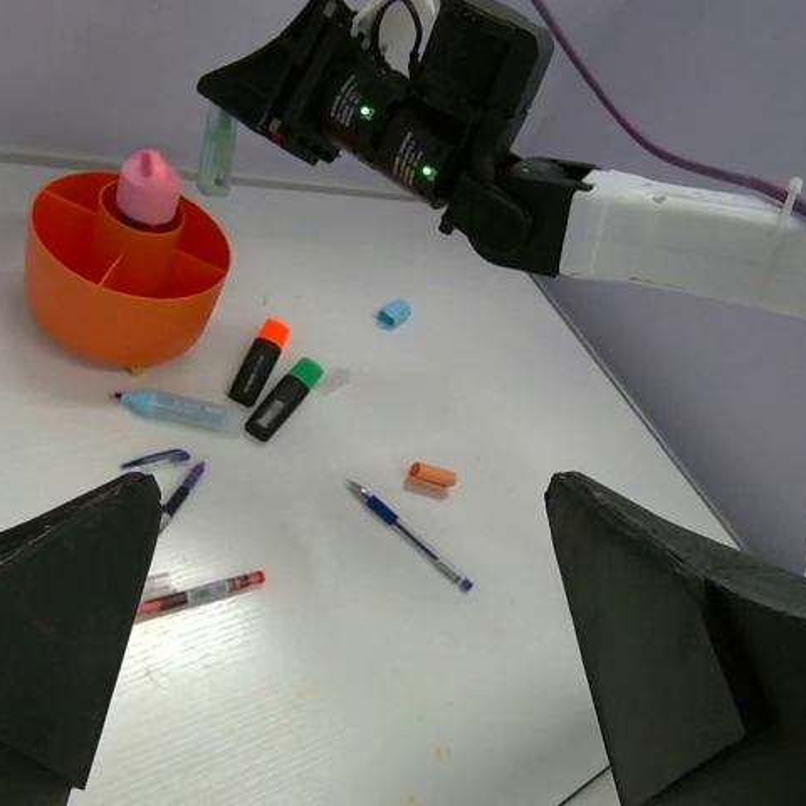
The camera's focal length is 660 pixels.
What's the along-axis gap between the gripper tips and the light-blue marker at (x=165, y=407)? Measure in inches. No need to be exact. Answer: 10in
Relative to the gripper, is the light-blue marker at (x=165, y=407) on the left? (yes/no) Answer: yes
